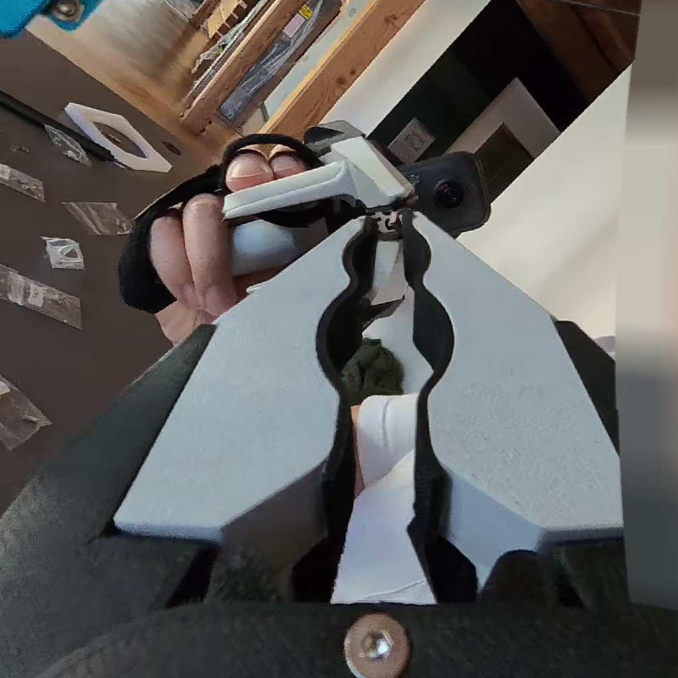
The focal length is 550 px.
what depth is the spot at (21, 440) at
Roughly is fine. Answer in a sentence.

Measured from the camera, the spot at (21, 440) is 39 cm away.

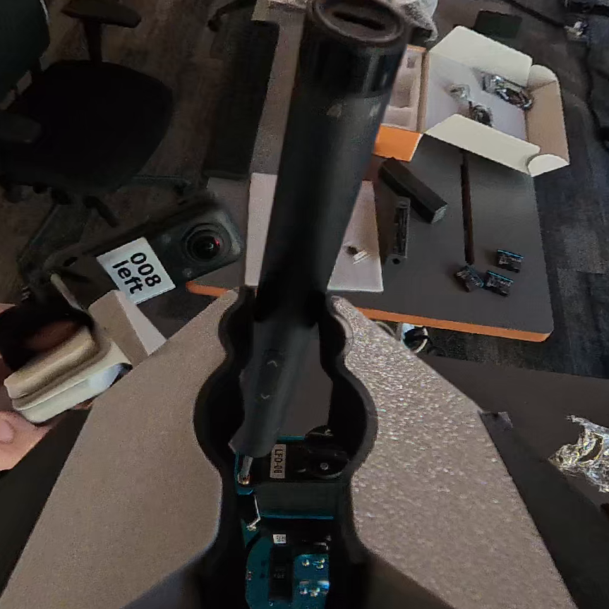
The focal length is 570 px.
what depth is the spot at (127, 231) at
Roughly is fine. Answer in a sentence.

Measured from the camera, the spot at (127, 231) is 32 cm away.

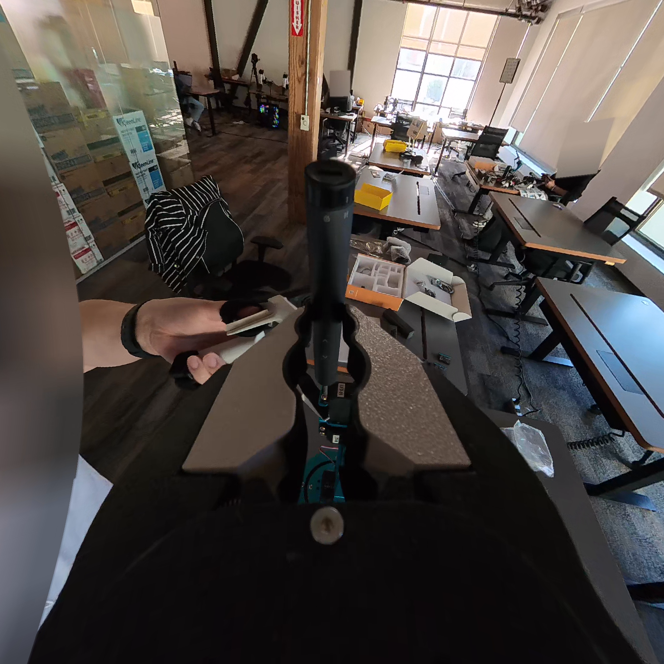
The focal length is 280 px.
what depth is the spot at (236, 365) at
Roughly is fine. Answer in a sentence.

Measured from the camera, the spot at (236, 365) is 9 cm away.

